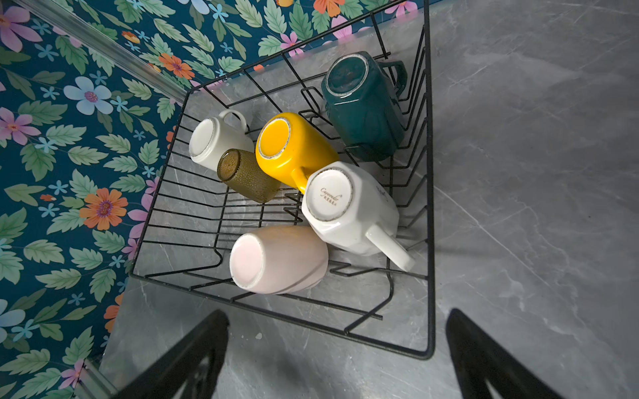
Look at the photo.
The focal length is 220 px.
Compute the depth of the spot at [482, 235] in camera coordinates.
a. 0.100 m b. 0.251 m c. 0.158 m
b.
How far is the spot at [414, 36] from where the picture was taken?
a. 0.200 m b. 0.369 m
b.
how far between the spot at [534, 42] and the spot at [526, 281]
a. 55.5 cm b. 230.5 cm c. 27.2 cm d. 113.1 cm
c.
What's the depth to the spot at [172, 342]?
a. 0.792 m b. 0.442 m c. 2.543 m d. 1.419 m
b.
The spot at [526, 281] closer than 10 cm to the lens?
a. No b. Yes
a.
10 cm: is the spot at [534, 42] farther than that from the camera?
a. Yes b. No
a.
